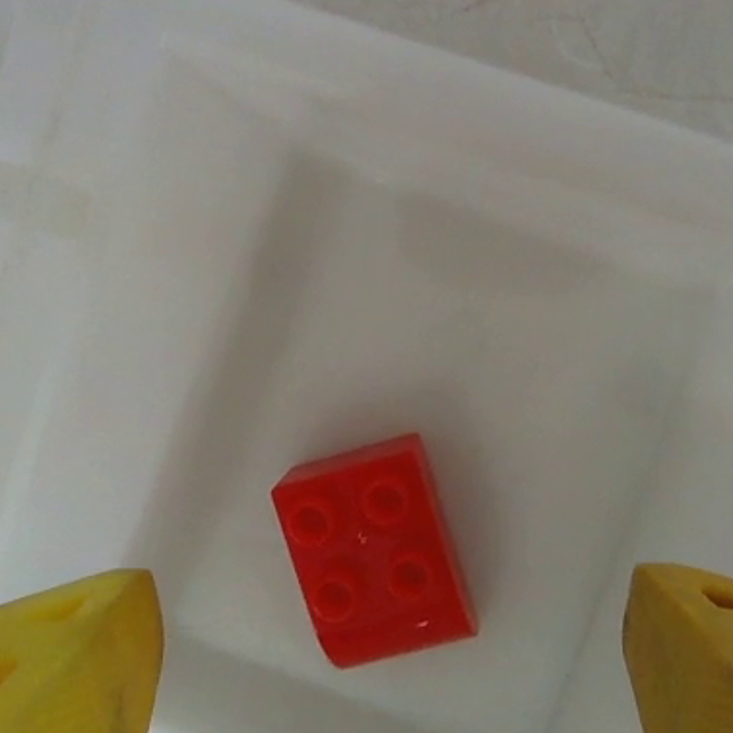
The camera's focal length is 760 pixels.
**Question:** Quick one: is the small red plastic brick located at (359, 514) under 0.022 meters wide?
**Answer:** No.

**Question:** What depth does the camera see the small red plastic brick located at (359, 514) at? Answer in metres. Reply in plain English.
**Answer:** 0.158 meters or so.

